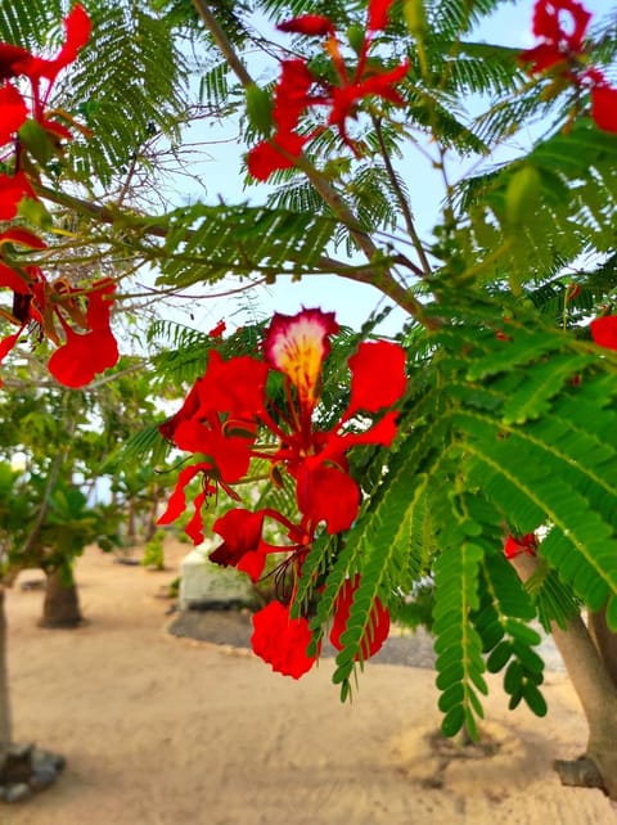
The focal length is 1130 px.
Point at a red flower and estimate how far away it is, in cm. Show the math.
Location: (302, 395)
Edges: (320, 310), (330, 531)
Apparent span = √((330 - 320)² + (531 - 310)²) = 221 px
True span ≈ 11.0 cm
Distance = focal length · true span / apparent span = 1130 · 11.0 / 221 = 56.2 cm
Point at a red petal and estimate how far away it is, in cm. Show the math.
Location: (301, 348)
Edges: (301, 311), (301, 404)
Apparent span = 404 - 311 = 93 px
True span ≈ 4.8 cm
Distance = focal length · true span / apparent span = 1130 · 4.8 / 93 = 58.3 cm
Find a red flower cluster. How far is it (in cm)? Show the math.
Location: (293, 454)
Edges: (275, 667), (296, 315)
Apparent span = √((296 - 275)² + (667 - 315)²) = 353 px
True span ≈ 18.4 cm
Distance = focal length · true span / apparent span = 1130 · 18.4 / 353 = 58.9 cm
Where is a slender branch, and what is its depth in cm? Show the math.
Location: (401, 199)
Edges: (373, 116), (428, 274)
Apparent span = √((428 - 373)² + (274 - 116)²) = 167 px
True span ≈ 9.6 cm
Distance = focal length · true span / apparent span = 1130 · 9.6 / 167 = 65.0 cm
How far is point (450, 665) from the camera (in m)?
0.45
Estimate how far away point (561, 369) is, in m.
0.48
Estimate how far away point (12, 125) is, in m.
0.60
